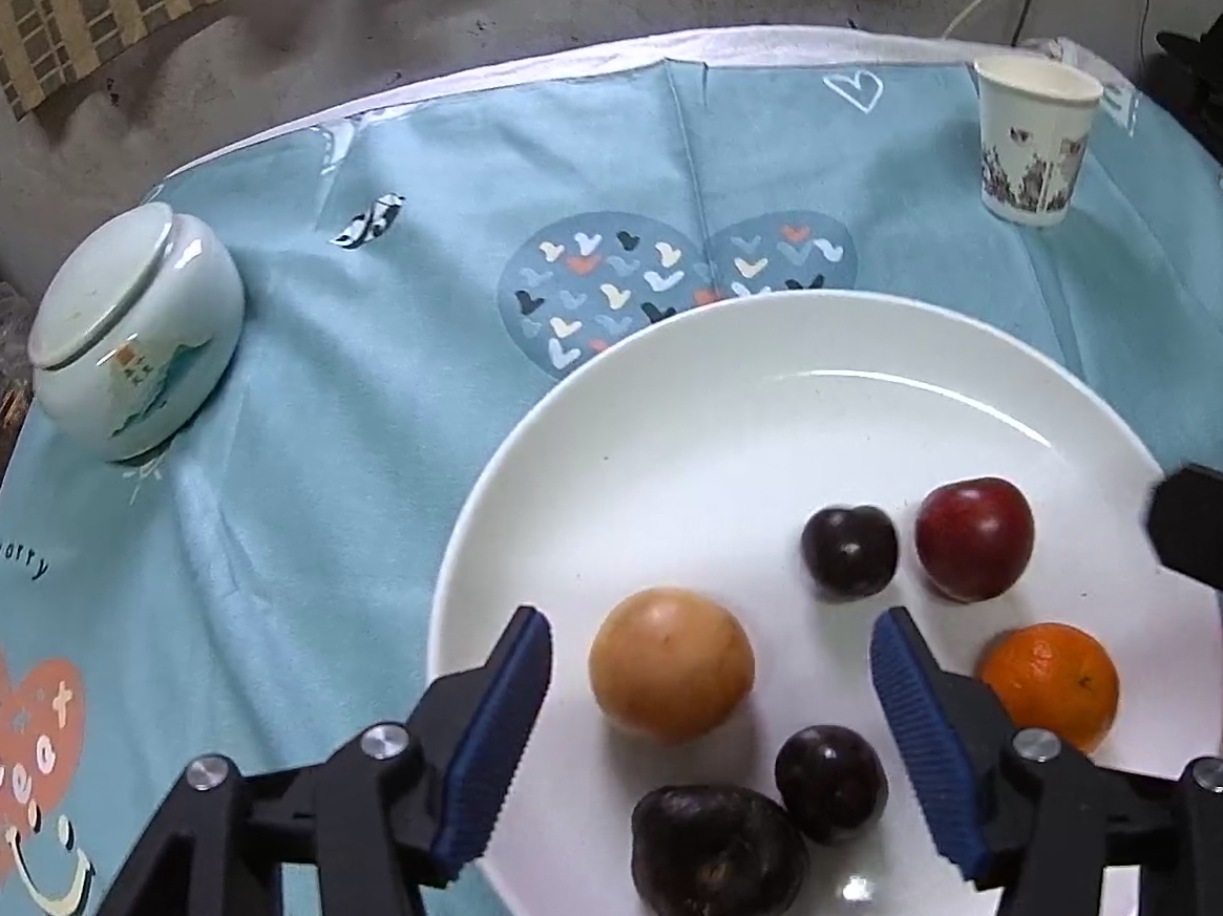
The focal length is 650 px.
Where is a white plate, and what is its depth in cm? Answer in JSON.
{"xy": [709, 371], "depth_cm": 23.2}
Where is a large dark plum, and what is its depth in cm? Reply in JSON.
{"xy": [717, 854], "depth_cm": 14.0}
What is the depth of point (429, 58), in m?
0.748
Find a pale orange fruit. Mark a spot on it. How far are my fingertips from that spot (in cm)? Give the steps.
Where the fingertips would meet: at (707, 618), depth ≈ 13.1 cm
Pale orange fruit: at (671, 664), depth ≈ 16.1 cm
Ahead = object depth - fingertip depth = 16.1 - 13.1 = 3.0 cm
Right of the fingertips ≈ -1.0 cm
Down from the fingertips ≈ 2.1 cm
Straight-line distance = √(ahead² + right² + down²) = √(3.0² + (-1.0)² + 2.1²) = 3.8 cm
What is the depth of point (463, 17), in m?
0.711
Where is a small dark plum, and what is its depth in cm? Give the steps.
Position in the image: (850, 550)
Opposite edges: (848, 505), (851, 600)
Size in pixels = √((851 - 848)² + (600 - 505)²) = 95 px
Real size ≈ 2.9 cm
Depth = focal length · real size / size in pixels = 650 · 2.9 / 95 = 19.8 cm
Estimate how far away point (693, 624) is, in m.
0.169
